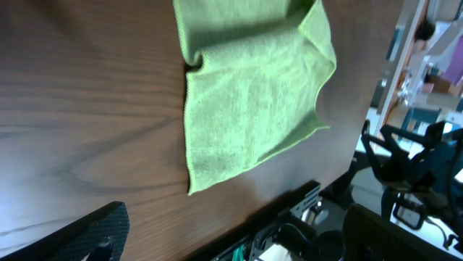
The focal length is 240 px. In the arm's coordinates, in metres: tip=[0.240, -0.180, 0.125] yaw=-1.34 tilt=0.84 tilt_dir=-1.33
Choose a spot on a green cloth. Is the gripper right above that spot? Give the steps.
Green cloth: pixel (257, 51)
Where the gripper would land: (95, 120)
Gap right in the image ~ 0.152 m
Gap up in the image ~ 0.040 m
Image right, in the arm's axes = (cos(yaw), sin(yaw)) = (cos(-1.34), sin(-1.34)) = (0.229, -0.973)
Image up, in the arm's axes = (-sin(yaw), cos(yaw)) = (0.973, 0.229)
Move = gap right * image right + gap up * image up = 0.152 * (0.229, -0.973) + 0.040 * (0.973, 0.229) = (0.074, -0.139) m
Goal = tip + move = (0.240, -0.180) + (0.074, -0.139) = (0.314, -0.319) m
Length of the move = sqrt(0.074**2 + (-0.139)**2) = 0.157 m
Lined up (within 0.02 m)? 0.157 >= 0.02, so no
